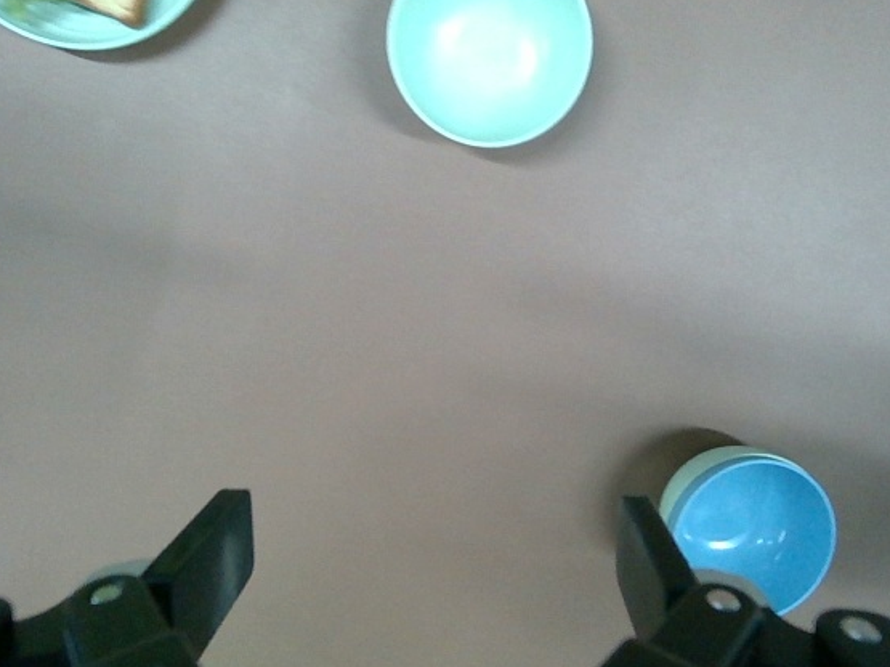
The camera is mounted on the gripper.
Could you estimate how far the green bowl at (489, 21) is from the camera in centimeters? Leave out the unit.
44.7

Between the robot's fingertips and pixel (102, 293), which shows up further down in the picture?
the robot's fingertips

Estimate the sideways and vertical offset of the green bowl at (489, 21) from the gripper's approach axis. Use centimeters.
right by 2.1 and up by 23.3

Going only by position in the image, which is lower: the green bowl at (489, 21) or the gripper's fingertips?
the gripper's fingertips

